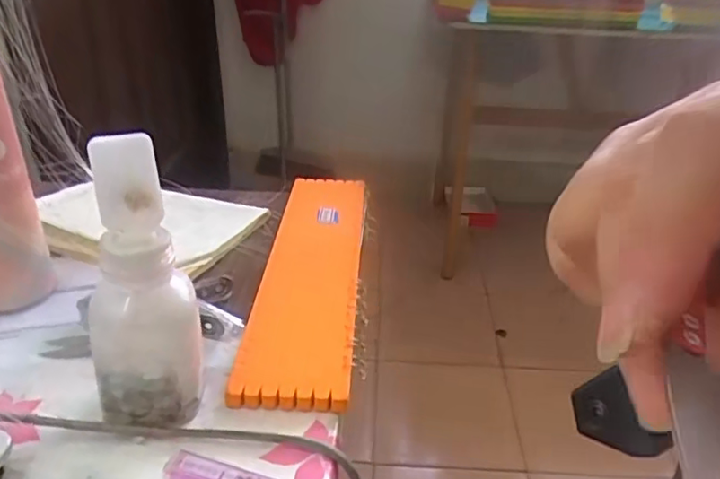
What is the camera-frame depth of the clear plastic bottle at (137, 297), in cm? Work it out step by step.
Opposite edges: (143, 132), (145, 425)
True size across the view: about 17.1 cm
Size in the image = sqrt((145 - 143)^2 + (425 - 132)^2) = 293 px
Focal length: about 590 px
Depth = focal length * true size / size in the image = 590 * 17.1 / 293 = 34.4 cm
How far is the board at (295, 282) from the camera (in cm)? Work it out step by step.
Opposite edges: (306, 179), (288, 410)
True size across the view: about 20.8 cm
Size in the image = sqrt((306 - 288)^2 + (410 - 179)^2) = 232 px
Depth = focal length * true size / size in the image = 590 * 20.8 / 232 = 52.9 cm
